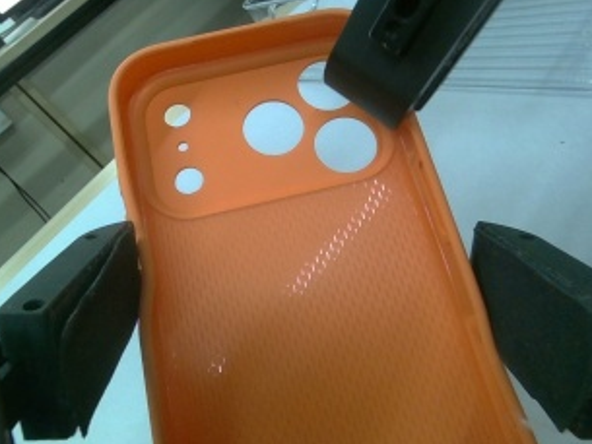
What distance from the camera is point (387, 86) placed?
0.090 metres

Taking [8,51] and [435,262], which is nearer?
[435,262]

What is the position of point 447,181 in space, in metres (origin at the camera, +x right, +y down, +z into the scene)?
(0.077, -0.021, 0.223)

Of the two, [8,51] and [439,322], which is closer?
[439,322]

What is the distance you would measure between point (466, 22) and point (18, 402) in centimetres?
10.5

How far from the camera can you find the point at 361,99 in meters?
0.095

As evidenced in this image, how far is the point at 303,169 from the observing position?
0.102 metres

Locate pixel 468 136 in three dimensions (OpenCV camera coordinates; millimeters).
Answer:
(93, -46, 236)

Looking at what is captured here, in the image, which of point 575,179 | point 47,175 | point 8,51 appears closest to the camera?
point 575,179

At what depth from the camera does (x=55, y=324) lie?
59mm

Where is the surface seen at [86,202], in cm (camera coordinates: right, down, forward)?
(-23.3, -2.2, 45.0)

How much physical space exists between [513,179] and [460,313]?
0.459 feet

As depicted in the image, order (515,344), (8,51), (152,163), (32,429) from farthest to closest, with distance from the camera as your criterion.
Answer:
(8,51), (152,163), (515,344), (32,429)

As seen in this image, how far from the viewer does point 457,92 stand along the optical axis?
26.1 cm

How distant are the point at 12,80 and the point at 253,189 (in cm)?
142.6

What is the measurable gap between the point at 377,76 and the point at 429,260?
1.61 inches

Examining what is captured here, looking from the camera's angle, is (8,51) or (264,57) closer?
(264,57)

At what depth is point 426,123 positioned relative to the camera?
0.843 feet

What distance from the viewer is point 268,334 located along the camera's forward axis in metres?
0.090

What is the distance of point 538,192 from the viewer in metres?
0.197

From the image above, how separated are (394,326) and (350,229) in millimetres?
23

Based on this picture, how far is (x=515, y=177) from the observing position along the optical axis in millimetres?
207

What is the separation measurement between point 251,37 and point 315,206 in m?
0.045
